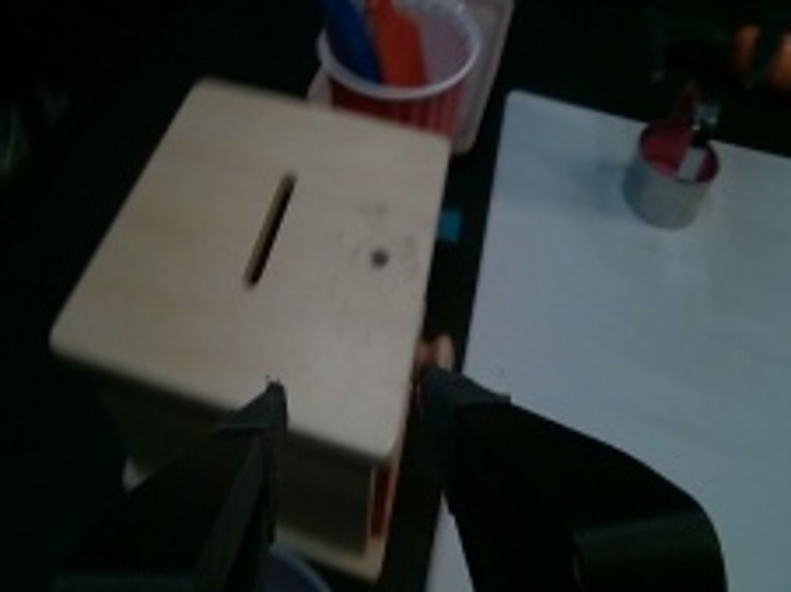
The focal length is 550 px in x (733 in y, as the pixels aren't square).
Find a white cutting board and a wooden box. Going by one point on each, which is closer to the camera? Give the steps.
White cutting board: pixel (670, 352), depth ~ 37.7 cm
Wooden box: pixel (264, 239), depth ~ 27.8 cm
Comparison: 27.8 < 37.7
Closer to the camera: wooden box
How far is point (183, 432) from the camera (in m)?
0.262
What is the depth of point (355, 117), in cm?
31.8
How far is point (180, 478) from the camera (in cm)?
9.4
